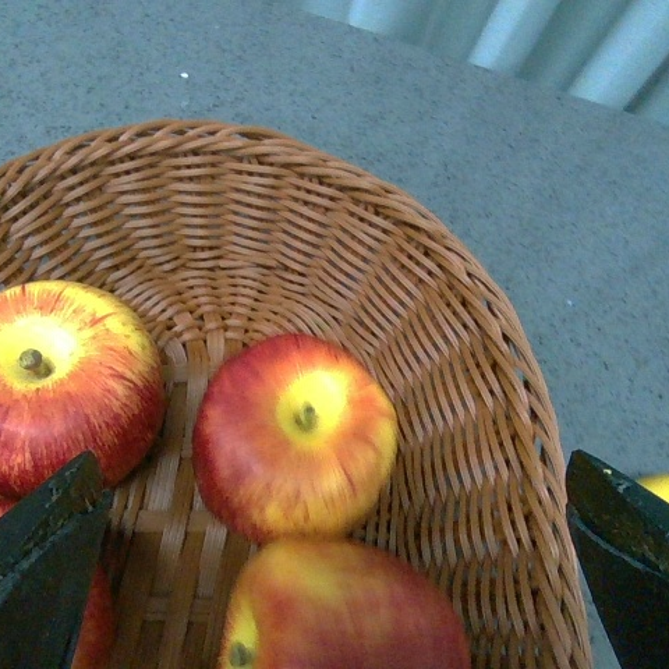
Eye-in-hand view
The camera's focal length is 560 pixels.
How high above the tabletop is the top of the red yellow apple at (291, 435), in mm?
76 millimetres
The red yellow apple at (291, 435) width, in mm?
66 millimetres
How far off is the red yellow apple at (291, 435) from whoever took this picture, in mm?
171 millimetres
